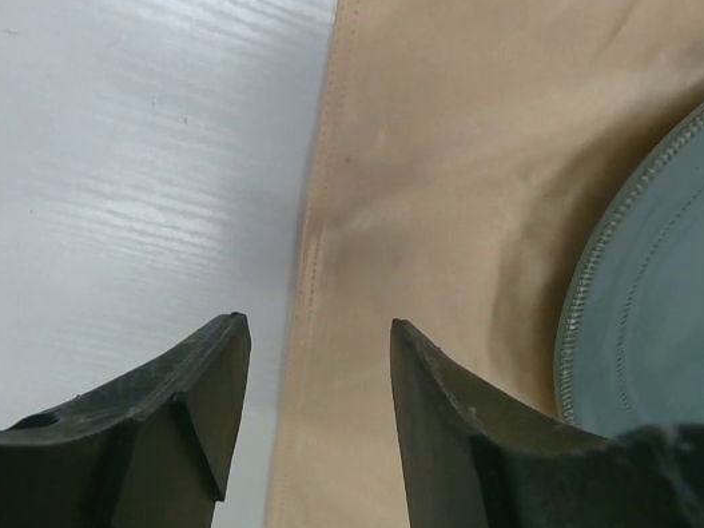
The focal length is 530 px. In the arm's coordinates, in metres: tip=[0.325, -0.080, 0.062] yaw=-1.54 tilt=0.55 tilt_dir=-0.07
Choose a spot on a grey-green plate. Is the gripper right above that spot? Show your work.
Grey-green plate: at (655, 344)
Where the gripper would land: (314, 264)
Error right in the picture ≈ 0.137 m
Error up in the picture ≈ -0.033 m
Picture right, in the arm's axes = (cos(yaw), sin(yaw)) = (cos(-1.54), sin(-1.54)) = (0.031, -1.000)
Picture up, in the arm's axes = (-sin(yaw), cos(yaw)) = (1.000, 0.031)
Move = error right * picture right + error up * picture up = 0.137 * (0.031, -1.000) + (-0.033) * (1.000, 0.031) = (-0.029, -0.138) m
Goal = tip + move = (0.325, -0.080) + (-0.029, -0.138) = (0.296, -0.218) m
Distance to move = sqrt((-0.029)^2 + (-0.138)^2) = 0.141 m
Lined up (within 0.02 m)? 0.141 >= 0.02, so no
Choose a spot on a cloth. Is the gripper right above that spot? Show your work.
Cloth: at (506, 76)
Where the gripper would land: (314, 264)
Error right in the picture ≈ 0.066 m
Error up in the picture ≈ 0.067 m
Picture right, in the arm's axes = (cos(yaw), sin(yaw)) = (cos(-1.54), sin(-1.54)) = (0.031, -1.000)
Picture up, in the arm's axes = (-sin(yaw), cos(yaw)) = (1.000, 0.031)
Move = error right * picture right + error up * picture up = 0.066 * (0.031, -1.000) + 0.067 * (1.000, 0.031) = (0.069, -0.064) m
Goal = tip + move = (0.325, -0.080) + (0.069, -0.064) = (0.394, -0.144) m
Distance to move = sqrt(0.069^2 + (-0.064)^2) = 0.094 m
Lined up (within 0.02 m)? 0.094 >= 0.02, so no
